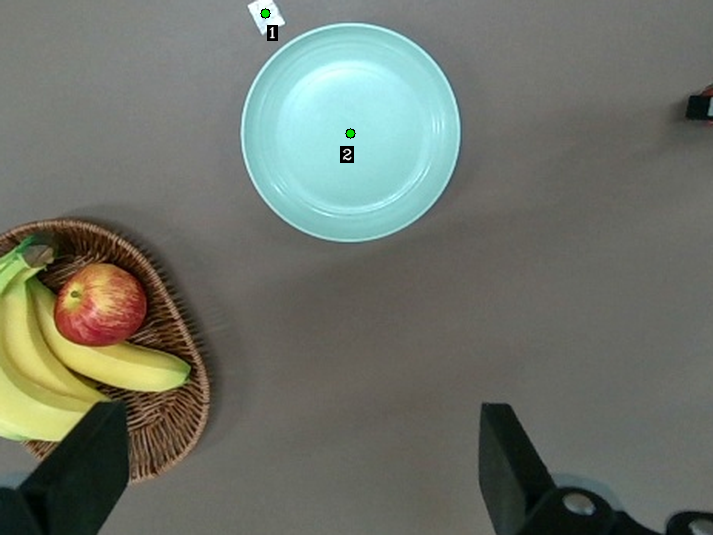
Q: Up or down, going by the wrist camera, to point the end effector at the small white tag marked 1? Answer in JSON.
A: {"value": "up"}
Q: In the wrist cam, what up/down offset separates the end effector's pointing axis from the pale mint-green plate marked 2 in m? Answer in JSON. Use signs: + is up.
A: {"up_m": 0.080}
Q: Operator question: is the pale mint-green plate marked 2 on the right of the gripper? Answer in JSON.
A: {"value": true}
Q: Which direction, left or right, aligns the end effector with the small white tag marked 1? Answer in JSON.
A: {"value": "left"}
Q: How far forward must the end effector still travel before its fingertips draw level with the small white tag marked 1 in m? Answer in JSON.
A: {"value_m": 0.395}
